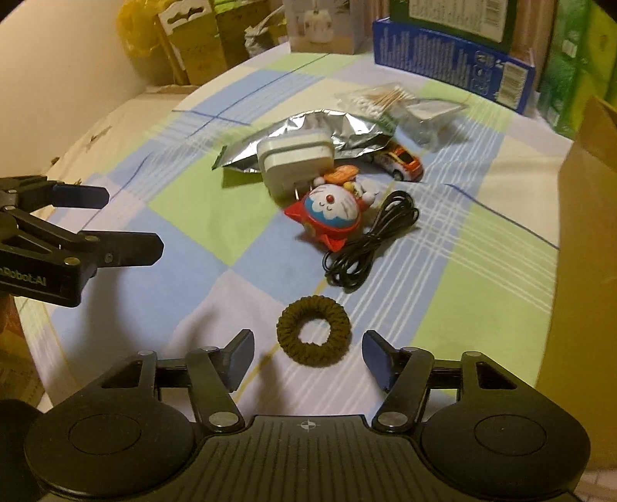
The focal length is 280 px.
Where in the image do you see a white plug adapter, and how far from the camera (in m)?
(294, 161), 0.215 m

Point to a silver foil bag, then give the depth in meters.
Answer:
(354, 134), 0.256 meters

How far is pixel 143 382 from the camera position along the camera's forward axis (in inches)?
2.60

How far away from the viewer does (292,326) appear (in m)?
0.19

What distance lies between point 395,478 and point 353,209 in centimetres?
18.2

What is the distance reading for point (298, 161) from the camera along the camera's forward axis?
0.21 metres

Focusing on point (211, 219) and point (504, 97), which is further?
point (504, 97)

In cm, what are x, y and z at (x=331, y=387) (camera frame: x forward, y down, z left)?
(17.3, 7.5, -1.6)

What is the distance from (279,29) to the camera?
0.83 meters

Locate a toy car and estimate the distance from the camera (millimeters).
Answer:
(401, 160), 253 millimeters

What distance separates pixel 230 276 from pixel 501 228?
0.798 feet

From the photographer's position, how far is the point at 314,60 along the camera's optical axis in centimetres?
45.1

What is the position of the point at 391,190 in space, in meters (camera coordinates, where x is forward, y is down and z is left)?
(0.252, -0.071, -0.077)

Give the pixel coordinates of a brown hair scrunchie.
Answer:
(312, 335)

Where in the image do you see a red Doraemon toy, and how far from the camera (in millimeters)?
(332, 215), 198 millimeters

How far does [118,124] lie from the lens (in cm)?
106.9

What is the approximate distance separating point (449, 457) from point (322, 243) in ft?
0.65

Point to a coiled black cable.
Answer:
[369,238]

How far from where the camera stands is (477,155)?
10.71 inches

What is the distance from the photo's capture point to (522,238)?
8.40 inches

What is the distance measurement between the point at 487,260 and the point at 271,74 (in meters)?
0.46

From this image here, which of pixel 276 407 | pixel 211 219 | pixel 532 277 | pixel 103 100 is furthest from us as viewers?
pixel 103 100

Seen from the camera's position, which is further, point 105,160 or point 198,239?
point 105,160
